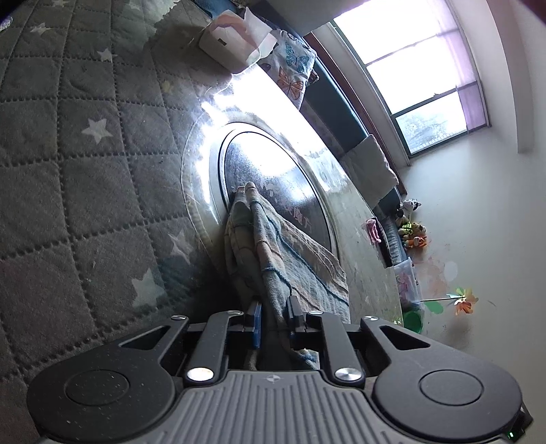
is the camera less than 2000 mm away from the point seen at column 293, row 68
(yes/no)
Yes.
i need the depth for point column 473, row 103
2027 mm.
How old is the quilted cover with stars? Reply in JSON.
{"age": null, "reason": "can't tell from the photo"}
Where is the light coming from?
Bright daylight comes through the window at the upper right.
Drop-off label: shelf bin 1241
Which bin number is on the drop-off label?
The drop-off label says bin 1241.
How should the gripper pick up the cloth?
Pinch a fold of the fabric gently and lift it slowly so it doesn't snag or drag anything along.
